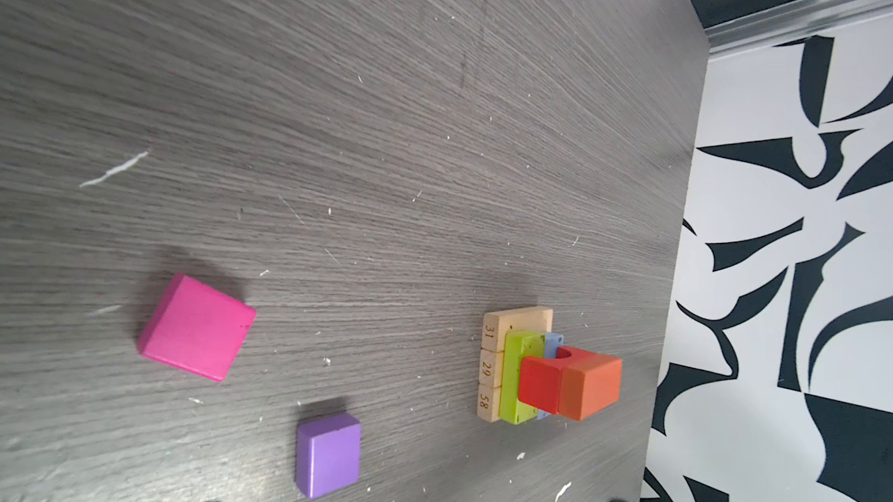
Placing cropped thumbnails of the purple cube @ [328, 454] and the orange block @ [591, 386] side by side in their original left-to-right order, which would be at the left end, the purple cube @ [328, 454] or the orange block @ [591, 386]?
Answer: The purple cube
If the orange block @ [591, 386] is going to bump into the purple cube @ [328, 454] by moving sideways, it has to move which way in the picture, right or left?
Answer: Left
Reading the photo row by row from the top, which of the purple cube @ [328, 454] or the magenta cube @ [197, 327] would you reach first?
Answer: The magenta cube
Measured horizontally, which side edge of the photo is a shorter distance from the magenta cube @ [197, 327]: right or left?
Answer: Left
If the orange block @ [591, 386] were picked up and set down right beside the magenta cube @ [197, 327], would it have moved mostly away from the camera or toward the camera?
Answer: Toward the camera
